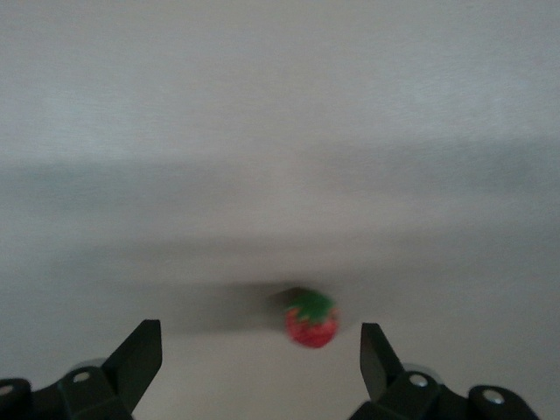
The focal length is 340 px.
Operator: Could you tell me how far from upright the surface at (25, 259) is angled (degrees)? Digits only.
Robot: 90
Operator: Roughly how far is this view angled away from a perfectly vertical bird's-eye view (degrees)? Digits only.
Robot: 10
